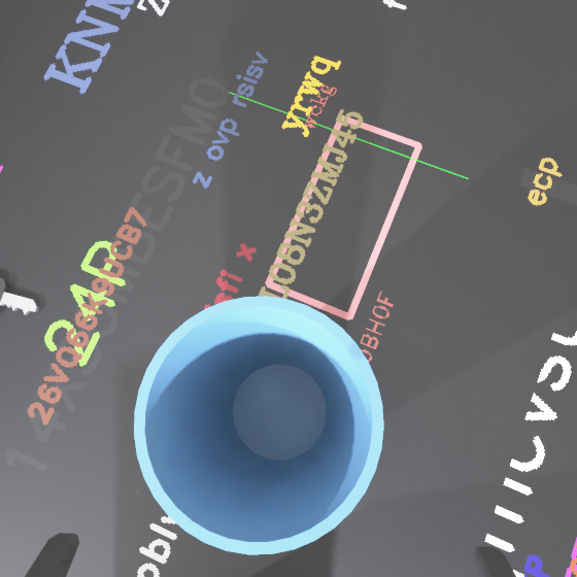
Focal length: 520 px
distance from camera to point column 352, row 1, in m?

0.274 m.

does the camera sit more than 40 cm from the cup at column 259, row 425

No.

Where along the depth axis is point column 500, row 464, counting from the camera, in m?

0.223 m.

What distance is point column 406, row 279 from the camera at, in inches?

9.5 in.

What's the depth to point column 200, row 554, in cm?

22.2 cm.

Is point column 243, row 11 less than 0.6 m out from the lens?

Yes.

